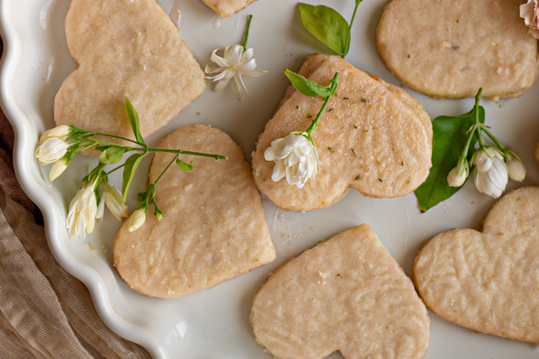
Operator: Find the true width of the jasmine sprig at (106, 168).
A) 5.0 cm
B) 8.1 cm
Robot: A
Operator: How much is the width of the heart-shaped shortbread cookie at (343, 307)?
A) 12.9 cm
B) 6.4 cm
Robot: B
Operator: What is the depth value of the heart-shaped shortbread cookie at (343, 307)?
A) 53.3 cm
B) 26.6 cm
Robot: A
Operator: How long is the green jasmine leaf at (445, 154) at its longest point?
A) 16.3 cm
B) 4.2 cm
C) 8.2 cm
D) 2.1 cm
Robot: B
